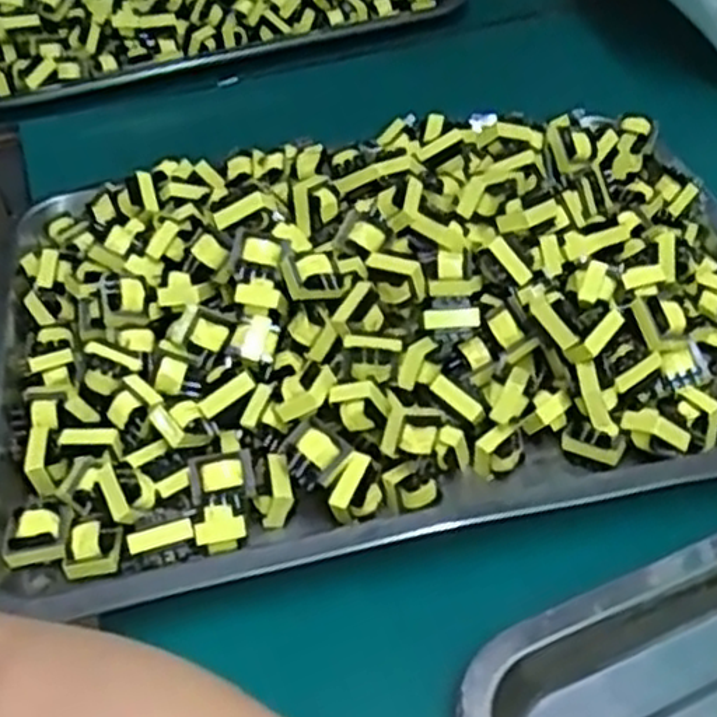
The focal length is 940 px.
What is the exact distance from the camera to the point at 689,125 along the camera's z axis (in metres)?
0.661

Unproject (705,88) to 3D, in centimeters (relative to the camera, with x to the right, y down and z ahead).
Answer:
(24.7, -19.2, 64.4)

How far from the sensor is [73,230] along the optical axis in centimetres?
50.7

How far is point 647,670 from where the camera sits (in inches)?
13.67

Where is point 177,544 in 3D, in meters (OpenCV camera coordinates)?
(-0.070, 0.072, 0.376)

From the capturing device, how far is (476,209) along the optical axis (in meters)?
0.429

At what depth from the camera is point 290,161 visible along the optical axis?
19.68 inches

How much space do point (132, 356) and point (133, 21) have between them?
339mm

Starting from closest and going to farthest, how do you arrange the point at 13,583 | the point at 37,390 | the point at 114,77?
the point at 13,583 < the point at 37,390 < the point at 114,77

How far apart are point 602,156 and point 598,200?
43 millimetres

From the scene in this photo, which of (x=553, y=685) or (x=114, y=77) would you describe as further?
(x=114, y=77)

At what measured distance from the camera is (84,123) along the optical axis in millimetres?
647

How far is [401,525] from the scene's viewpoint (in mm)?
369

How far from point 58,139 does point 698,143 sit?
0.455 meters

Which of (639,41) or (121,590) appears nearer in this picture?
(121,590)

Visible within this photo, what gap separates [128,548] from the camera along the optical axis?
37.4cm

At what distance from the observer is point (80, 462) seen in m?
0.403

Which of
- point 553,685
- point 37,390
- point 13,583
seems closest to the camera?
point 553,685

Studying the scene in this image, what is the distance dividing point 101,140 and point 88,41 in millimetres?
69

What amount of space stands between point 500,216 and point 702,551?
173mm

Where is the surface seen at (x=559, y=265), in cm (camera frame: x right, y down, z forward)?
(9.4, -4.3, 43.2)

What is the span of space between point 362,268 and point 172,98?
31.2cm

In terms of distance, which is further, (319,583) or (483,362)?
(483,362)
